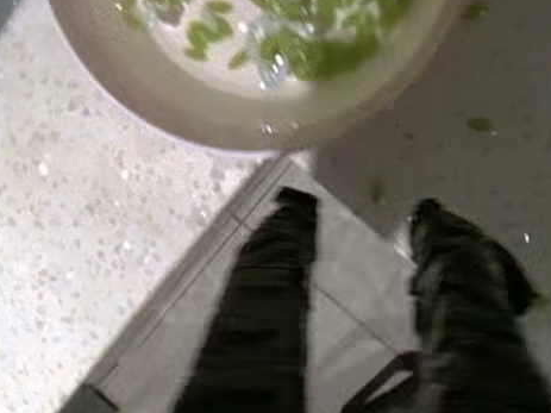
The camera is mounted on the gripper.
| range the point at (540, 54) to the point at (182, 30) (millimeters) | 115 |
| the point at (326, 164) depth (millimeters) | 275 |
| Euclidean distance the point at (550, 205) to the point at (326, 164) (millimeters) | 77 |
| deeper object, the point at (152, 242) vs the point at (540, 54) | point at (152, 242) |
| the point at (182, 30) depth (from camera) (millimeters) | 260 |
